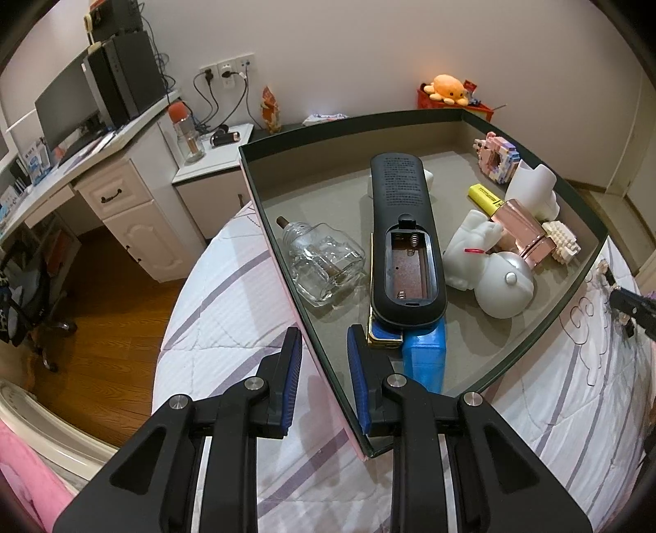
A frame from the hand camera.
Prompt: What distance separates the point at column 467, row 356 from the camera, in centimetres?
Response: 12.9 cm

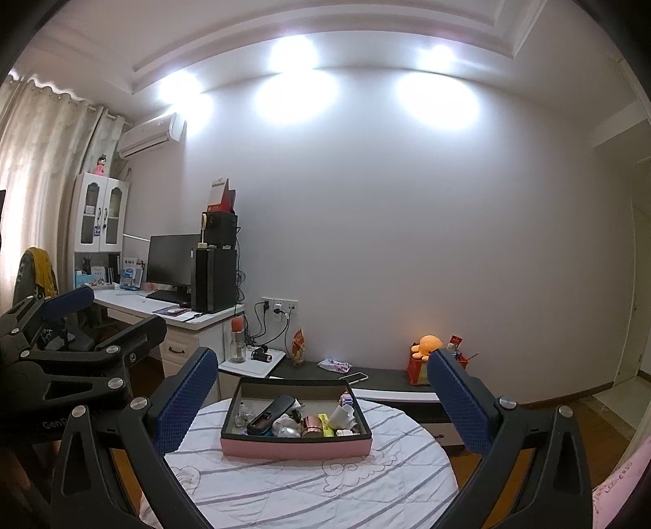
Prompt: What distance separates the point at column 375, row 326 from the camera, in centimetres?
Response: 142.3 cm

